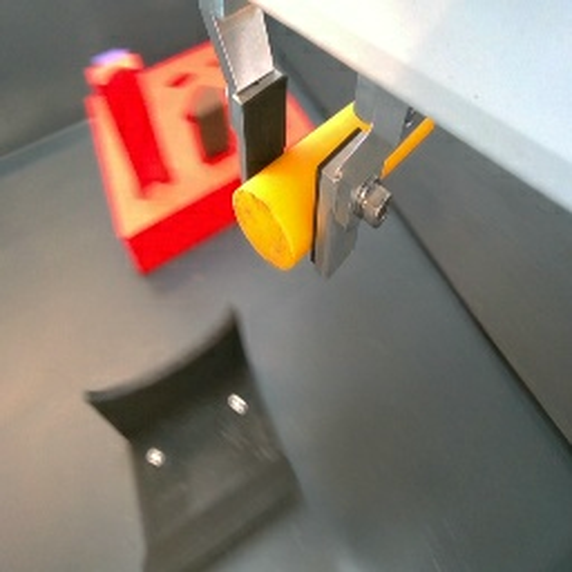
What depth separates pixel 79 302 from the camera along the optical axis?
15.18 inches

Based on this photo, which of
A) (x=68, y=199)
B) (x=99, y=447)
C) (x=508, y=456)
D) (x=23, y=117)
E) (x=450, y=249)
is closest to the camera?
(x=508, y=456)

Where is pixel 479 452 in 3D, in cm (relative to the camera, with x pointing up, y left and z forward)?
(-10.2, -16.4, 28.3)

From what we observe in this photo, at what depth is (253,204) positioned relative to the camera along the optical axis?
0.422 ft

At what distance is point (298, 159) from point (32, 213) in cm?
46.8

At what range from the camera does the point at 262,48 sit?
122 millimetres

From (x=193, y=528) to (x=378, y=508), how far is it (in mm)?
143

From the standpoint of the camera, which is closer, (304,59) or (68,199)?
(68,199)

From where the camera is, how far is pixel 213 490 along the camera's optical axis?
28.1cm

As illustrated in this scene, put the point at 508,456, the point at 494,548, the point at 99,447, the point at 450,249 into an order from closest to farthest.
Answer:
the point at 494,548 < the point at 508,456 < the point at 99,447 < the point at 450,249

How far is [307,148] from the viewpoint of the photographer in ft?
0.452

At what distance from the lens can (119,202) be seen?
1.247 ft

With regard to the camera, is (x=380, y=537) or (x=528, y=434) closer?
(x=380, y=537)

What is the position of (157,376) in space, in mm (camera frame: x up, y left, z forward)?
(-54, 97, 275)

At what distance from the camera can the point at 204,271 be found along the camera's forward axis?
39.1cm

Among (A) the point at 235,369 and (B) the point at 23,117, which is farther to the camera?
(B) the point at 23,117

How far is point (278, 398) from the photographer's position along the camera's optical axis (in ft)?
1.044

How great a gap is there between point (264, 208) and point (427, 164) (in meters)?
0.309

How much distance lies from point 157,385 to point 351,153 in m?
0.230

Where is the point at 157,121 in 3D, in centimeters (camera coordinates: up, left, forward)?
(15.6, 15.5, 44.0)

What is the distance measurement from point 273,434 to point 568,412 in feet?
0.774

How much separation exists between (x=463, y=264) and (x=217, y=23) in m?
0.306

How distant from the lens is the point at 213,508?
0.270 meters
